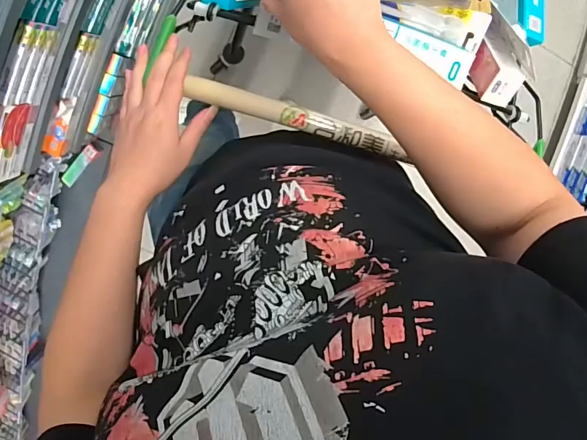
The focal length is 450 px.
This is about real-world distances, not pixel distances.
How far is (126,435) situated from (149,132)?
1.016ft

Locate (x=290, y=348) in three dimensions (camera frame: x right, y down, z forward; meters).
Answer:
(-0.002, 0.075, 0.253)

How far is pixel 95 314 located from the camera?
14.80 inches

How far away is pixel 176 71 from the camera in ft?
1.513

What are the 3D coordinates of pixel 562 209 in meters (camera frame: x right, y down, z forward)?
(0.226, -0.003, 0.328)

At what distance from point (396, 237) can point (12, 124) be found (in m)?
0.725

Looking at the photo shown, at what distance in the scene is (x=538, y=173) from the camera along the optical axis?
32.7 cm

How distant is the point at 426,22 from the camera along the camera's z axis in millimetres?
529

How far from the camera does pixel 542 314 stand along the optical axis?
0.668 ft

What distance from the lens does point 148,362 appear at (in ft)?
1.074

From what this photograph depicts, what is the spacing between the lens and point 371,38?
13.30 inches

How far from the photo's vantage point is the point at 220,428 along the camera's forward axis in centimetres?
23.1

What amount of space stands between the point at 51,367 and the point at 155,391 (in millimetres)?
168

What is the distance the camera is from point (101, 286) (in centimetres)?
38.8

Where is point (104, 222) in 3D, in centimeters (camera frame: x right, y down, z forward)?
(-18.3, 0.6, 40.9)
